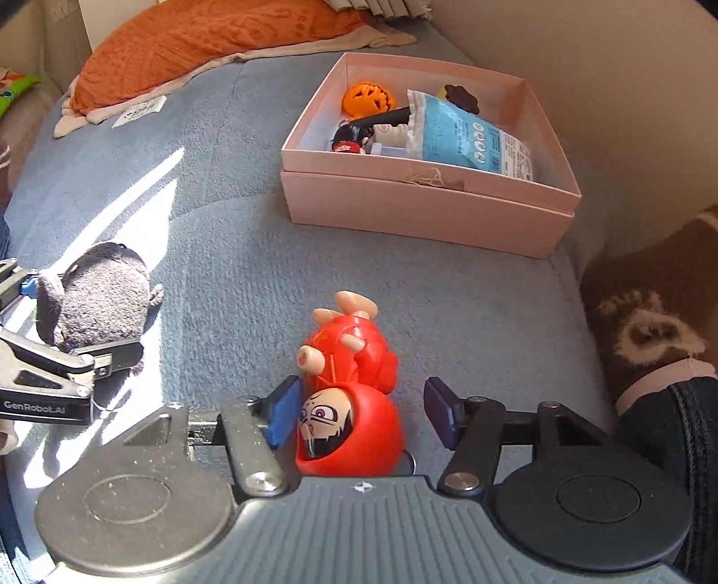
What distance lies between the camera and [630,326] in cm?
17.4

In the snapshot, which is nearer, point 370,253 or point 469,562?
point 469,562

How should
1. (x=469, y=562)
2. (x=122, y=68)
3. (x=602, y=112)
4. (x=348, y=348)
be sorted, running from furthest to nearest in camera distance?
1. (x=122, y=68)
2. (x=602, y=112)
3. (x=348, y=348)
4. (x=469, y=562)

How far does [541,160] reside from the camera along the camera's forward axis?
23.4 cm

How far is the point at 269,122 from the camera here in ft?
1.03

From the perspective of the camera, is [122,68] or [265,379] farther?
[122,68]

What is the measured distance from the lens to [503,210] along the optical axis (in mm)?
199

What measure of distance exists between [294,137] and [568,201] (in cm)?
18.8

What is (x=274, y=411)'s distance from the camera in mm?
91

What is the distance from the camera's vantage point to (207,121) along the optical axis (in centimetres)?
32.7

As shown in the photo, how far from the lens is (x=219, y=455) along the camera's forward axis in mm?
144

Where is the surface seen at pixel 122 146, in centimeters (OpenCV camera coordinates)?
(-32.1, -20.9, 32.6)

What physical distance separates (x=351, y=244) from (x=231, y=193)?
4.77 inches

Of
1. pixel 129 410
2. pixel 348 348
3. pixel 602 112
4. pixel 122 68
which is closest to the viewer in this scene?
pixel 348 348

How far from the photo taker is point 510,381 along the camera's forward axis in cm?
18.6

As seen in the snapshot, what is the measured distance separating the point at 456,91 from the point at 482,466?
1.024 feet

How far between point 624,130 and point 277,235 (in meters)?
0.35

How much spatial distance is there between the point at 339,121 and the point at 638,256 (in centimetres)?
30.4

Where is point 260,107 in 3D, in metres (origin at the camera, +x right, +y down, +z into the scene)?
(-0.119, -0.229, 0.333)

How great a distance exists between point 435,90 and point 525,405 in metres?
0.32

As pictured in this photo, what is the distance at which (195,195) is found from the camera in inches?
10.46

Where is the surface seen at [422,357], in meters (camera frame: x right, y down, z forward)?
(0.035, 0.032, 0.193)

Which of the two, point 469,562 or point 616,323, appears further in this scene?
point 616,323
